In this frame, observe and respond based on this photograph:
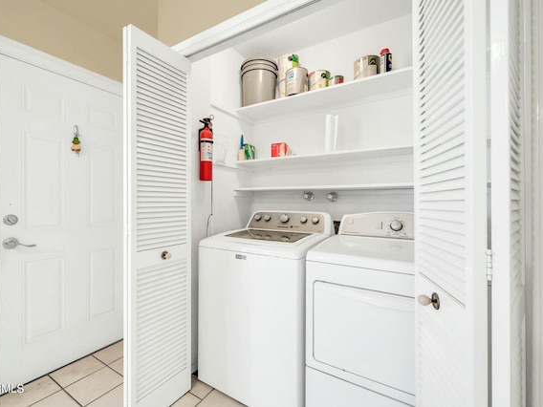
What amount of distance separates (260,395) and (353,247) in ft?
3.36

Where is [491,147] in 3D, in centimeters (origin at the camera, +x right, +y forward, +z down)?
(50, 57, -13)

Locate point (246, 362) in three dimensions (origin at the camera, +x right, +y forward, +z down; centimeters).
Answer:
(-16, 146, 97)

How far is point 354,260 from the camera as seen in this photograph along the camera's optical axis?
119 cm

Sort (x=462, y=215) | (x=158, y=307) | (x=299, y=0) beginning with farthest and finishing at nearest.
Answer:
(x=158, y=307) → (x=299, y=0) → (x=462, y=215)

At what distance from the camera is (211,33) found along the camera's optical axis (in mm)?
1396

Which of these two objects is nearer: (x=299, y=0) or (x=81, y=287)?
(x=299, y=0)

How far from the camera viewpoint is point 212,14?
4.79 feet

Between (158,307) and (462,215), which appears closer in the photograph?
(462,215)

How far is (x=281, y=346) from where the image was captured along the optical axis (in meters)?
1.35

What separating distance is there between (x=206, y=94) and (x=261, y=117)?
0.62 meters

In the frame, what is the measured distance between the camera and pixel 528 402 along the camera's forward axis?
698mm

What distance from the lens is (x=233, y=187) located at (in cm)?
222

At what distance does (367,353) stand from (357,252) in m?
0.47

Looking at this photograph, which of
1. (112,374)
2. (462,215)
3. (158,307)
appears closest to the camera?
(462,215)

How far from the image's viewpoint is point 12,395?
151cm

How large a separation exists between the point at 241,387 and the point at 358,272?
41.6 inches

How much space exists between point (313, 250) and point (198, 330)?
1.06 metres

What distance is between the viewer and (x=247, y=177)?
2421mm

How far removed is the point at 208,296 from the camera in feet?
5.26

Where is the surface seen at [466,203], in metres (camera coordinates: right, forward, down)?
(0.49, 0.63, 0.00)

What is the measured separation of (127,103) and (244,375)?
1683mm

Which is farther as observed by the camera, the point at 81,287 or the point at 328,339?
the point at 81,287
